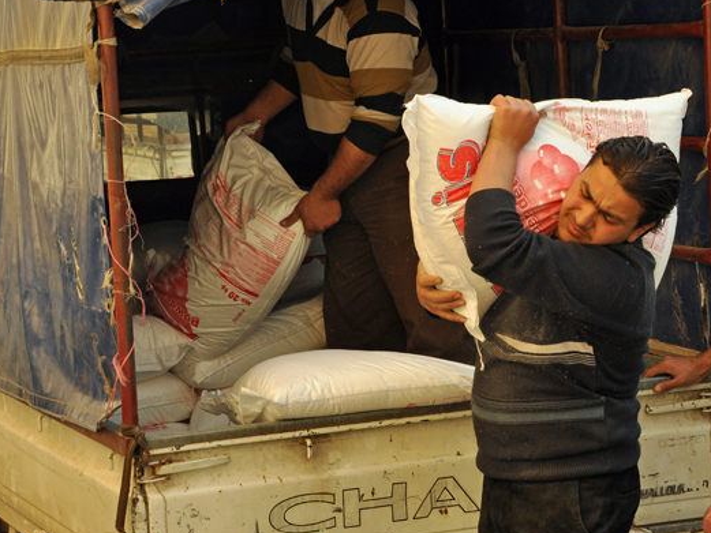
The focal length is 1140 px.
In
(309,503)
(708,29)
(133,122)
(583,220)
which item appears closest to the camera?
(583,220)

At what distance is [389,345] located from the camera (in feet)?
13.3

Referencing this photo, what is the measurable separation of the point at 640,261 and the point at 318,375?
94 centimetres

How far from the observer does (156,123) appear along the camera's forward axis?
17.7ft

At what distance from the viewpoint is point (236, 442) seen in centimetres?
274

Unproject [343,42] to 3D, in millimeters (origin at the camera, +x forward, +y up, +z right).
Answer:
(3879, 758, -42)

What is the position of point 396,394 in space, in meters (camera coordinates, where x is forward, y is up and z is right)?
(2.97, -0.33, 0.11)

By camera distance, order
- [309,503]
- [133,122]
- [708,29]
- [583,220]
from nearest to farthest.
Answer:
[583,220] < [309,503] < [708,29] < [133,122]

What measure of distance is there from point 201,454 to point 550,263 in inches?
38.3

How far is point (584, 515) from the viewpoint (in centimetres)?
244

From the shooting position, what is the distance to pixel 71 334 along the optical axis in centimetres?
293

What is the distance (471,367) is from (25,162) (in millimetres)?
1344

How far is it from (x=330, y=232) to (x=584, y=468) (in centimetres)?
178

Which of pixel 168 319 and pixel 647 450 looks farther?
pixel 168 319

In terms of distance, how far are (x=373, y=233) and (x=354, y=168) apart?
31 cm

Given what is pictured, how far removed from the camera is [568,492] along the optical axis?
2417 millimetres

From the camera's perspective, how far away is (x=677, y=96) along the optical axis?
9.80 feet

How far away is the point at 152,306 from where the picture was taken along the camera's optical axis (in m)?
4.09

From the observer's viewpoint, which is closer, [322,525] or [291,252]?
[322,525]

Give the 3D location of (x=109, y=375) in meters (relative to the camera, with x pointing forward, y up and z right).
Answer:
(2.76, -0.26, -0.59)

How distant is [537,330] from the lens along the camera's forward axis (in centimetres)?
243

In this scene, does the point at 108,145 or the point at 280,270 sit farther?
the point at 280,270

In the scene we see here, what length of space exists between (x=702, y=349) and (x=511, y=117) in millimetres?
1402
